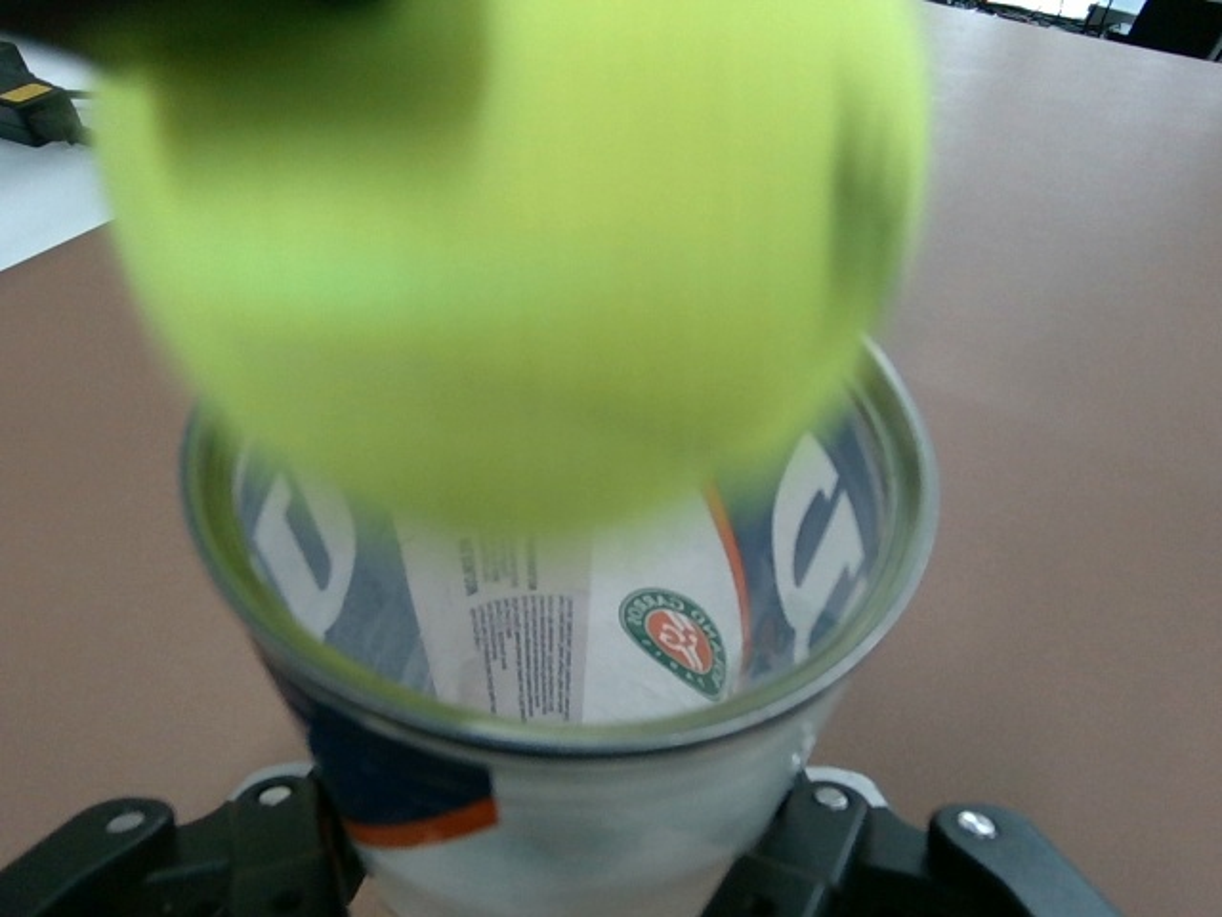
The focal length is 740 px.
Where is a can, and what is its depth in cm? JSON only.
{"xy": [558, 726], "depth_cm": 7.7}
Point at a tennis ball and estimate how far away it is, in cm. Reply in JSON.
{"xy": [510, 262], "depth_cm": 9.0}
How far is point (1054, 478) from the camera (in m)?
0.360
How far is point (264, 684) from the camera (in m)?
0.266
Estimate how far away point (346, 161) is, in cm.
8.3
